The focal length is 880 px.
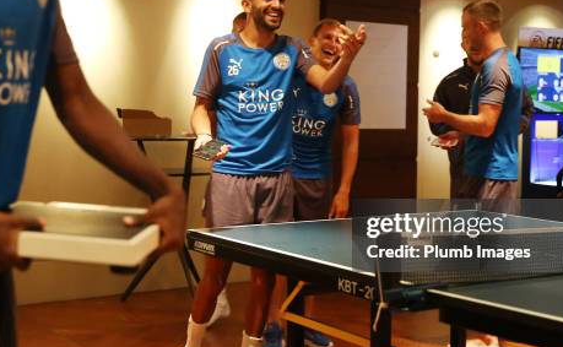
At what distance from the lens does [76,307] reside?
601cm

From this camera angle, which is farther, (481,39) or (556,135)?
(556,135)

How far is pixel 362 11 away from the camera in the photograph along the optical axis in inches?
284

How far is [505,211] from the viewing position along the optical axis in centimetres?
439

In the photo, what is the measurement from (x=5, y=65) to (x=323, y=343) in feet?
12.5

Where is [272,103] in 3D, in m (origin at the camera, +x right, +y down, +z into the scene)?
(-0.04, -0.33, 4.12)

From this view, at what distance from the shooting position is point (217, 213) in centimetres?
412

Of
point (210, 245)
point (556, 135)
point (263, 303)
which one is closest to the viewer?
point (210, 245)

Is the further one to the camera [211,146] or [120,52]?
[120,52]

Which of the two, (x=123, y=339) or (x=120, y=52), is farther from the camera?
(x=120, y=52)

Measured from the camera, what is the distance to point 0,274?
1.40m

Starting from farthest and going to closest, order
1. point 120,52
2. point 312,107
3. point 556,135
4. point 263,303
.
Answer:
point 556,135 > point 120,52 > point 312,107 > point 263,303

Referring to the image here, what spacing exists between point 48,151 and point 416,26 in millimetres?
3343

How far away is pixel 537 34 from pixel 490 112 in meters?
4.00

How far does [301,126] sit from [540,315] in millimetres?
2907

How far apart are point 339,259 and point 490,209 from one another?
1.65 meters

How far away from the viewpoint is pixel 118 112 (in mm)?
6041

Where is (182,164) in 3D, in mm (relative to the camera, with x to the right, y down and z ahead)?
(-733, -64, 6530)

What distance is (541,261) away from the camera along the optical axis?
8.95ft

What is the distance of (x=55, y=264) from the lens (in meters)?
6.21

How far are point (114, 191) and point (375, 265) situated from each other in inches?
158

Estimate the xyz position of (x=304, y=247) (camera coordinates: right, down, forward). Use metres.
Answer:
(0.08, 0.26, 3.15)

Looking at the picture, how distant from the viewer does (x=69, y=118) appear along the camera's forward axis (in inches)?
60.9
